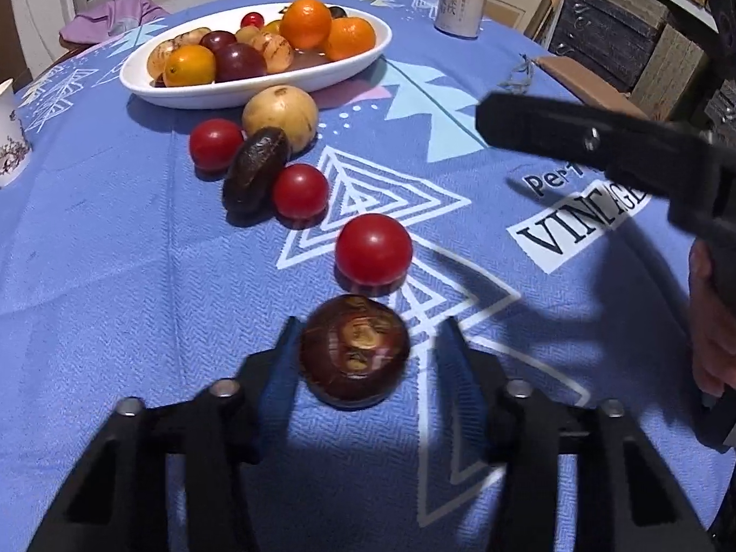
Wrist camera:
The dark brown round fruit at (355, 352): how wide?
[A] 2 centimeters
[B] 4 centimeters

B

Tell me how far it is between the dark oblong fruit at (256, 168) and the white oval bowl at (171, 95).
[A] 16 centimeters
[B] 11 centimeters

B

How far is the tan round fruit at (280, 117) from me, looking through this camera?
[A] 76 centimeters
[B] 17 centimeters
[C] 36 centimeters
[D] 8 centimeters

B

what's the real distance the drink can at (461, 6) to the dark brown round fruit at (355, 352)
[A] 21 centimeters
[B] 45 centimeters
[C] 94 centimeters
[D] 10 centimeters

B

